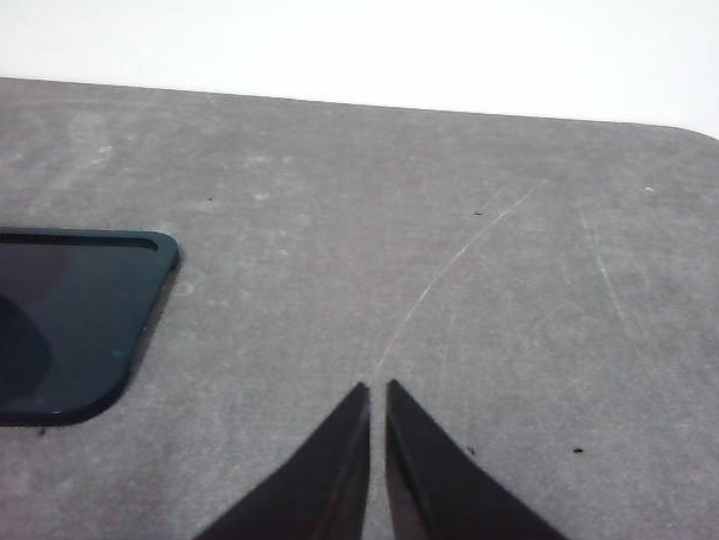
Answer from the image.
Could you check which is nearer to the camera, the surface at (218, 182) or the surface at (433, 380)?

The surface at (433, 380)

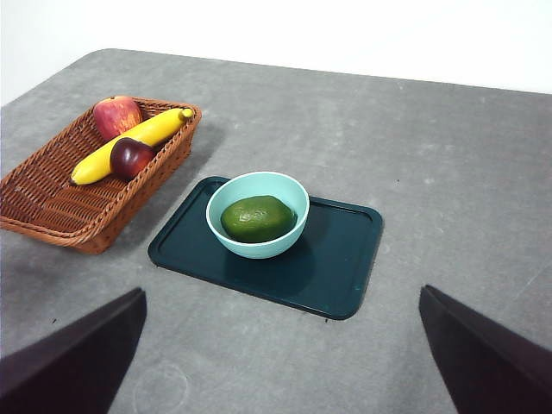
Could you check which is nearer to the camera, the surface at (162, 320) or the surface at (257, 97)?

The surface at (162, 320)

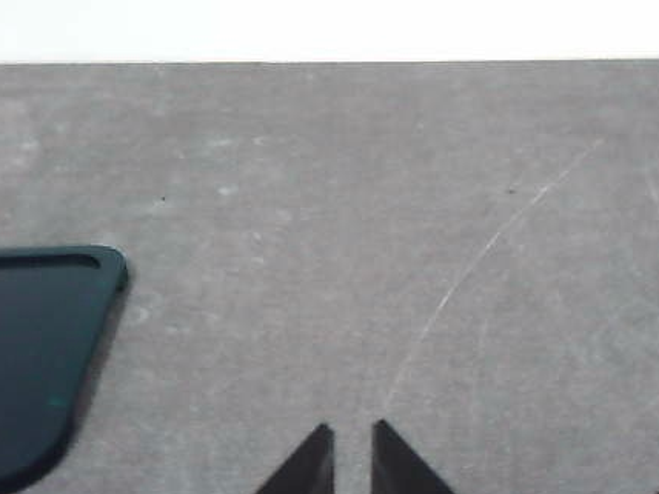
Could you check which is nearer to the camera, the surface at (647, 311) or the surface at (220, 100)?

The surface at (647, 311)

